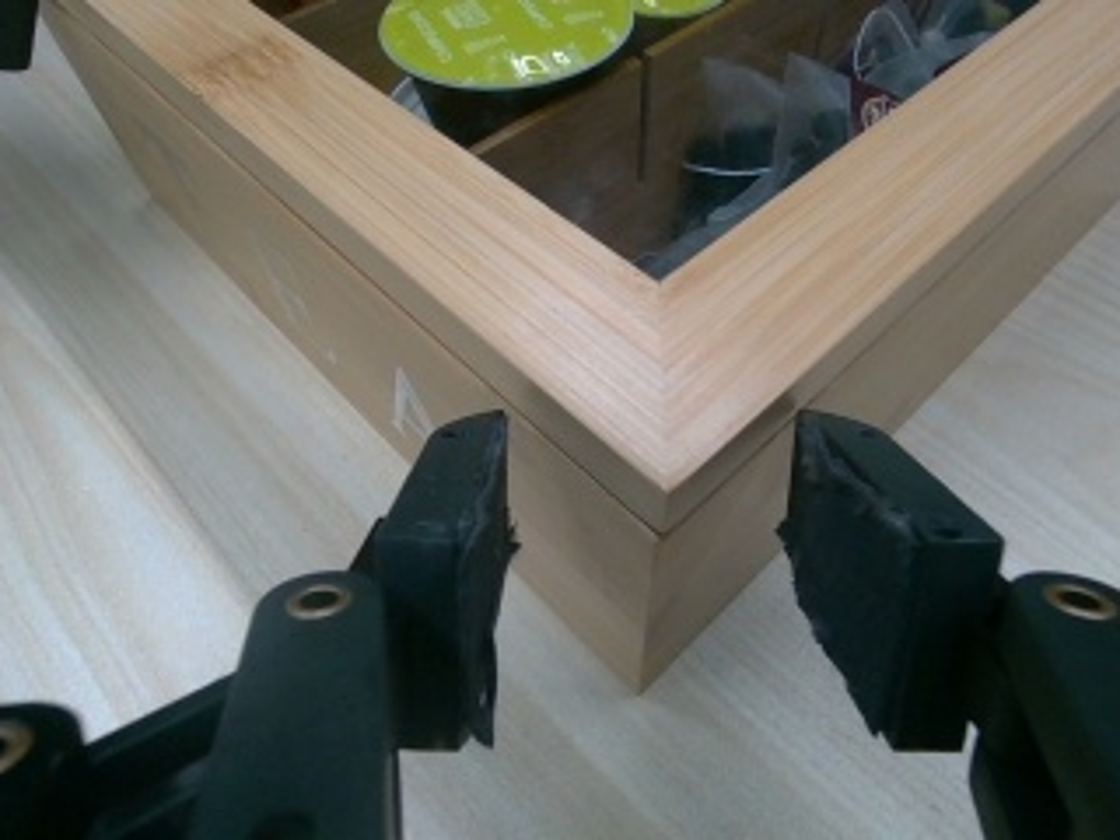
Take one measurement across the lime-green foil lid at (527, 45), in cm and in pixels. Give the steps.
Actual span ≈ 4.8 cm
Edges: (383, 45), (621, 45)
Span in the image = 621 - 383 = 238 px
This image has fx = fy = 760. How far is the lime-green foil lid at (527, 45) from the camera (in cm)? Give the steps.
Depth = focal length × actual span / span in the image = 760 × 4.8 / 238 = 15.3 cm
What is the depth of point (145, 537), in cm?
18.2
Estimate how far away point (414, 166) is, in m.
0.122
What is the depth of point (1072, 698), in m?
0.054
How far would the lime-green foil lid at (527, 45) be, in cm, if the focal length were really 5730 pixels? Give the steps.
Depth = focal length × actual span / span in the image = 5730 × 4.8 / 238 = 115.6 cm
